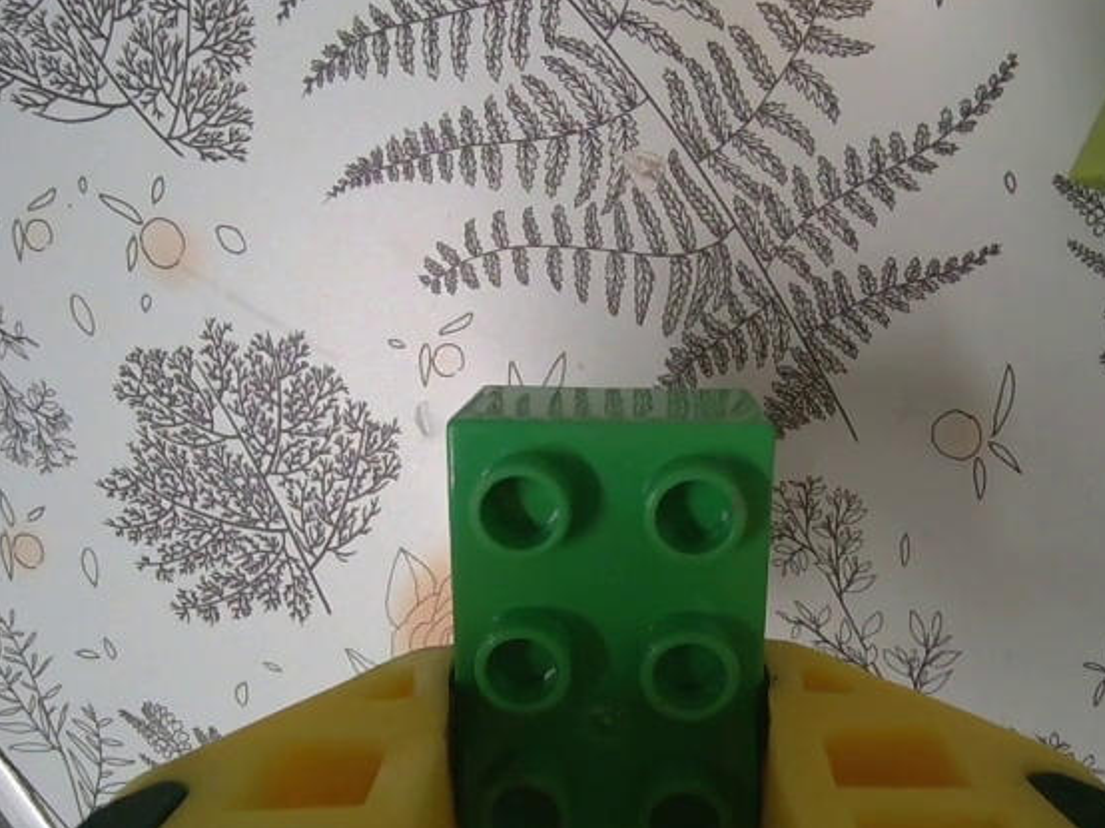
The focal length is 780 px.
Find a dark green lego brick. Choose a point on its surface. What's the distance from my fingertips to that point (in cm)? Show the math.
Where the fingertips would meet: at (604, 689), depth ≈ 9.3 cm
Dark green lego brick: at (613, 507), depth ≈ 7.8 cm
Ahead = object depth - fingertip depth = 7.8 - 9.3 = -1.5 cm
Right of the fingertips ≈ 0.1 cm
Down from the fingertips ≈ -2.4 cm
Total distance = √(ahead² + right² + down²) = √((-1.5)² + 0.1² + (-2.4)²) = 2.8 cm
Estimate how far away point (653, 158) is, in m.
0.13
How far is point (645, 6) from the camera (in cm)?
12.3
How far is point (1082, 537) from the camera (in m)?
0.13
